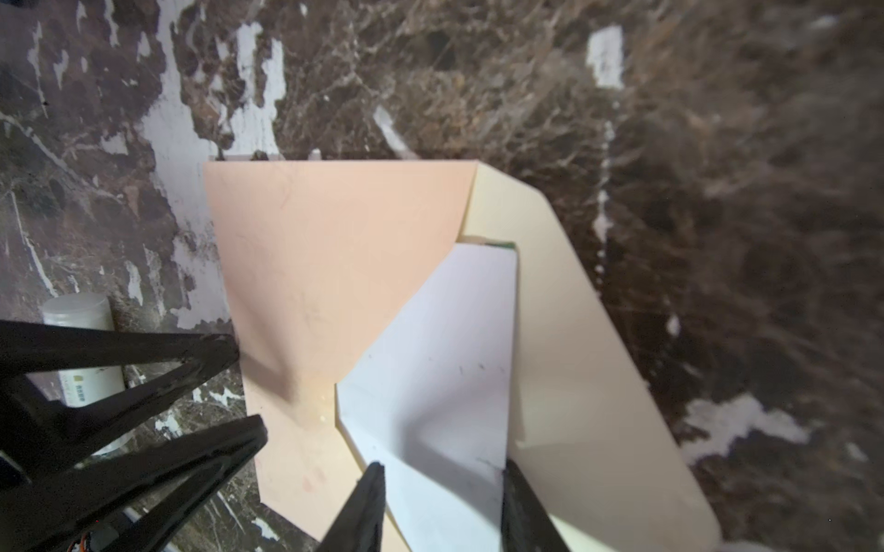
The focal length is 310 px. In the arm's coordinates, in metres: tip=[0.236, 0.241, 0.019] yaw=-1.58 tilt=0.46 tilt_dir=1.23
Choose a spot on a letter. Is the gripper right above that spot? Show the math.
Letter: at (444, 358)
Where the gripper would land: (444, 438)
Error right in the picture ≈ 0.000 m
Error up in the picture ≈ 0.026 m
Picture right, in the arm's axes = (cos(yaw), sin(yaw)) = (cos(-1.58), sin(-1.58)) = (-0.009, -1.000)
Picture up, in the arm's axes = (-sin(yaw), cos(yaw)) = (1.000, -0.009)
Move = error right × picture right + error up × picture up = 0.000 × (-0.009, -1.000) + 0.026 × (1.000, -0.009) = (0.026, 0.000) m
New position = tip + move = (0.236, 0.241) + (0.026, 0.000) = (0.262, 0.241) m
Distance to move = √(0.026² + 0.000²) = 0.026 m
Lined up (within 0.02 m)? 0.026 ≥ 0.02, so no
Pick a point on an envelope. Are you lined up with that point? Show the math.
Envelope: at (335, 249)
Where the gripper would land: (444, 438)
Error right in the picture ≈ -0.041 m
Error up in the picture ≈ 0.053 m
Picture right, in the arm's axes = (cos(yaw), sin(yaw)) = (cos(-1.58), sin(-1.58)) = (-0.009, -1.000)
Picture up, in the arm's axes = (-sin(yaw), cos(yaw)) = (1.000, -0.009)
Move = error right × picture right + error up × picture up = -0.041 × (-0.009, -1.000) + 0.053 × (1.000, -0.009) = (0.053, 0.041) m
New position = tip + move = (0.236, 0.241) + (0.053, 0.041) = (0.289, 0.282) m
Distance to move = √(0.053² + 0.041²) = 0.067 m
Lined up (within 0.02 m)? 0.067 ≥ 0.02, so no
